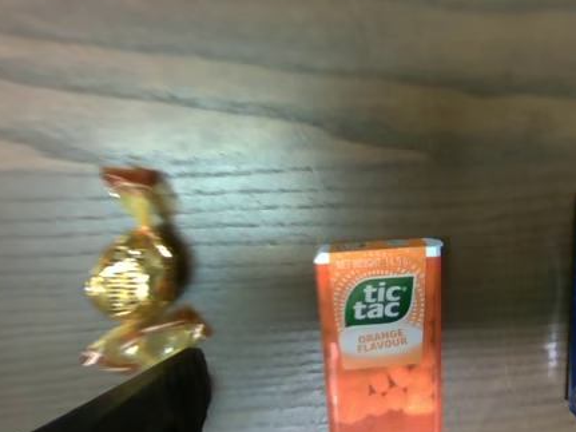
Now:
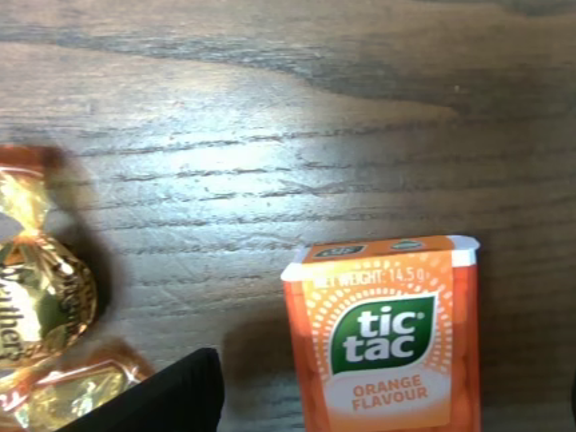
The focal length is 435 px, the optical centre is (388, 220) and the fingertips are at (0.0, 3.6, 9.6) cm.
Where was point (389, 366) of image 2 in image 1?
[383, 322]
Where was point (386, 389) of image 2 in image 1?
[380, 338]
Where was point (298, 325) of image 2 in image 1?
[324, 294]
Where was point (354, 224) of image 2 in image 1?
[359, 228]
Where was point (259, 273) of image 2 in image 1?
[292, 261]
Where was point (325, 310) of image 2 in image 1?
[342, 284]
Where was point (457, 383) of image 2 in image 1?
[427, 336]
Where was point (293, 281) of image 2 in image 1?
[322, 264]
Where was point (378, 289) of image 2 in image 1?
[378, 270]
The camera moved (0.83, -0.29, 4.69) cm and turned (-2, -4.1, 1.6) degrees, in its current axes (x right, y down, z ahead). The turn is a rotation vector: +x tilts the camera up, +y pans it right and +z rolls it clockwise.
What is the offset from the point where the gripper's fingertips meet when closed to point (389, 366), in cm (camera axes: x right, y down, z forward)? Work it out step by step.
Match in image 1: (383, 322)
Lens distortion: small
With the camera's turn undone = (383, 322) rotated by (2, 4.1, -1.6) degrees = (417, 306)
Disparity in y = 306 - 366 = -60 px
Pixels from centre = 306 - 220 = 86 px
Depth = (focal length · move down - pixels from centre · move ahead) / disparity = (435 · (-0.29) - 86 · 4.69) / (-60) = (-126.15 - 403.34) / (-60) = -529.49 / (-60) = 8.8 cm
Right of the camera = (x - centre x) · depth / focal length = (389 - 388) · 8.8 / 435 = 0.0 cm
Down from the camera = (y - centre y) · depth / focal length = (366 - 220) · 8.8 / 435 = 3.0 cm
Offset = (right, down, depth) - fingertips = (0.0, 3.0, 8.8) - (0.0, 3.6, 9.6) = (0.0, -0.6, -0.8) cm
If I closed now, would that point be between the fingertips? yes
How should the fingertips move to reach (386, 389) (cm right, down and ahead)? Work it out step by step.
Match in image 1: (380, 338)
Lens distortion: small
With the camera's turn undone = (380, 338) rotated by (2, 4.1, -1.6) degrees = (414, 322)
Disparity in y = 322 - 389 = -67 px
Pixels from centre = 322 - 220 = 102 px
Depth = (focal length · move down - pixels from centre · move ahead) / disparity = (435 · (-0.29) - 102 · 4.69) / (-67) = (-126.15 - 478.38) / (-67) = -604.53 / (-67) = 9.0 cm
Right of the camera = (x - centre x) · depth / focal length = (386 - 388) · 9.0 / 435 = 0.0 cm
Down from the camera = (y - centre y) · depth / focal length = (389 - 220) · 9.0 / 435 = 3.5 cm
Offset = (right, down, depth) - fingertips = (0.0, 3.5, 9.0) - (0.0, 3.6, 9.6) = (0.0, -0.1, -0.6) cm
If I closed now, would that point be between the fingertips? yes
